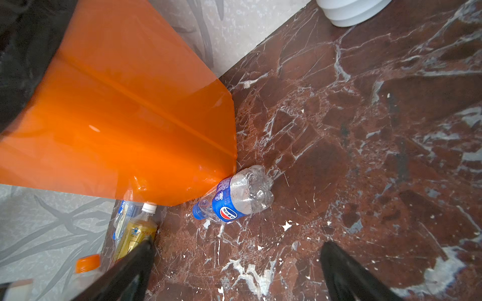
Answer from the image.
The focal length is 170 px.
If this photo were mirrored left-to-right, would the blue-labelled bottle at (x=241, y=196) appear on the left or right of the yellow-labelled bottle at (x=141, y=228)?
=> Left
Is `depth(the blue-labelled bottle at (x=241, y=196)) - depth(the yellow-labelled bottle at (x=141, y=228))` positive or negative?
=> Negative
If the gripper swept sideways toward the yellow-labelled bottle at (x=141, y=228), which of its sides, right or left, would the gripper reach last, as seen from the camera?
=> Left
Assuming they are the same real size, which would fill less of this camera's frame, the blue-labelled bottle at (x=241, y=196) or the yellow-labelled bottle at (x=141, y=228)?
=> The yellow-labelled bottle
